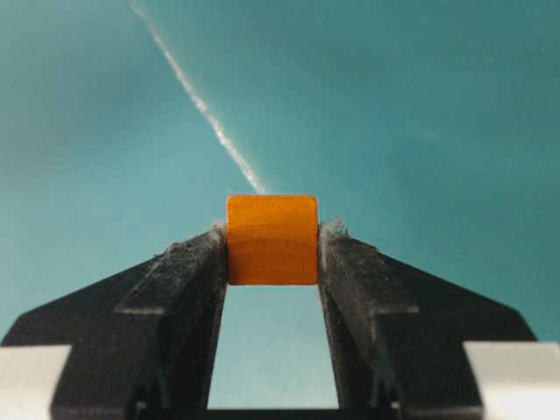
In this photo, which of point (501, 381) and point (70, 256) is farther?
point (70, 256)

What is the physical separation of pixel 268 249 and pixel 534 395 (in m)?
0.077

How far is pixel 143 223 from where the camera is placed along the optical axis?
0.335 m

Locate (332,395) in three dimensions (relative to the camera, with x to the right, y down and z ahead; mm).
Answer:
(33, 105, 337)

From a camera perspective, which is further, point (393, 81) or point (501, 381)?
point (393, 81)

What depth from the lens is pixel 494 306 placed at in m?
0.091

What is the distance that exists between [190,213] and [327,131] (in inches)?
3.71

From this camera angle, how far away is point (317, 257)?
144 millimetres

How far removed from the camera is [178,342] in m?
0.101

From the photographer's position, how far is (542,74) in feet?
1.023

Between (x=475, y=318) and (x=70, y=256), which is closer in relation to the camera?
(x=475, y=318)

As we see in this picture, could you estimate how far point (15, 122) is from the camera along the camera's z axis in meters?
0.332

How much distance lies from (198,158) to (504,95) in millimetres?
179

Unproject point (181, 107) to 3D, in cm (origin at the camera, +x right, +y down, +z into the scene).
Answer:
(-5.8, -6.8, 34.6)

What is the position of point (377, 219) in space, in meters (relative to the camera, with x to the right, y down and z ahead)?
(0.057, 0.001, 0.323)

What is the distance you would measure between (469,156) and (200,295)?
239mm

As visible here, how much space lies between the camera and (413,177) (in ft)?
1.050

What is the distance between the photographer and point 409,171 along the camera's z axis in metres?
0.321

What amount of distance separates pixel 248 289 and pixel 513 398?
0.874 ft

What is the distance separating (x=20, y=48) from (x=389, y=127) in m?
0.223

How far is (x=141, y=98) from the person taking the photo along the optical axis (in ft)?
1.130
